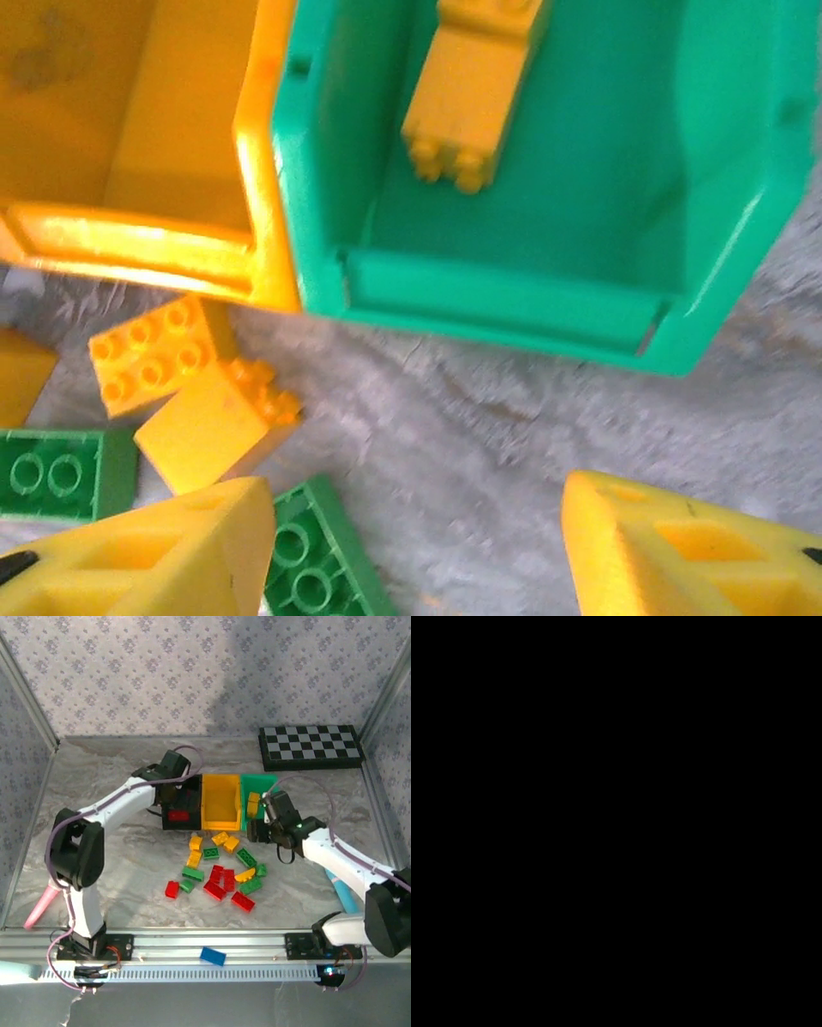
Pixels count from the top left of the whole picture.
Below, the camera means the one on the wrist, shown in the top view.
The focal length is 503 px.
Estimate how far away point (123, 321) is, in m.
0.211
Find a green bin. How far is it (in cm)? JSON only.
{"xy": [719, 167], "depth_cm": 12.8}
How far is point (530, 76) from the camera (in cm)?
19.4
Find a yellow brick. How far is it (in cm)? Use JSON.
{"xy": [469, 90], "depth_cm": 16.2}
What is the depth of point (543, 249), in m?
0.185
